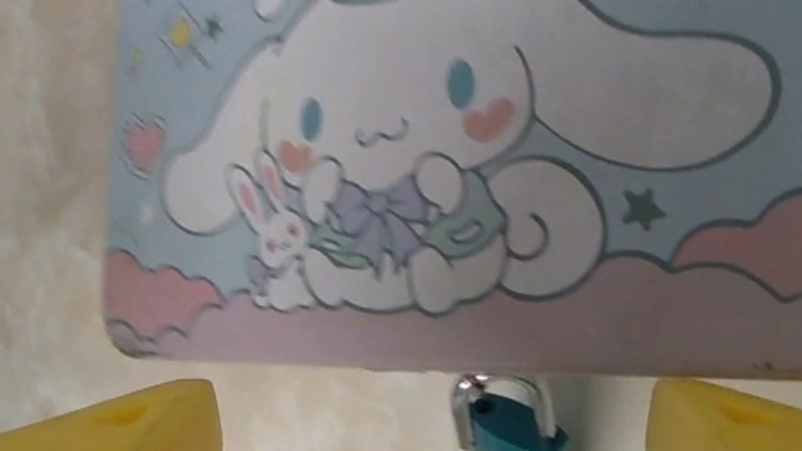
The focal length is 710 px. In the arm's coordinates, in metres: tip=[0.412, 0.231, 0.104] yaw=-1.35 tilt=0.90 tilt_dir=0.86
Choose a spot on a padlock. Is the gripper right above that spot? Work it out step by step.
Padlock: pixel (520, 446)
Spot straight below the gripper: (500, 402)
Gap right in the image ≈ -0.024 m (as if seen from straight overhead; perspective puts the point's pixel right of the landing spot)
Gap up in the image ≈ -0.015 m
Image right, in the arm's axes = (cos(yaw), sin(yaw)) = (cos(-1.35), sin(-1.35)) = (0.219, -0.976)
Image up, in the arm's axes = (-sin(yaw), cos(yaw)) = (0.976, 0.219)
Move = gap right * image right + gap up * image up = -0.024 * (0.219, -0.976) + (-0.015) * (0.976, 0.219) = (-0.020, 0.020) m
Goal = tip + move = (0.412, 0.231) + (-0.020, 0.020) = (0.392, 0.251) m
Distance to move = sqrt((-0.020)^2 + 0.020^2) = 0.028 m
Lined up (within 0.02 m)? 0.028 >= 0.02, so no
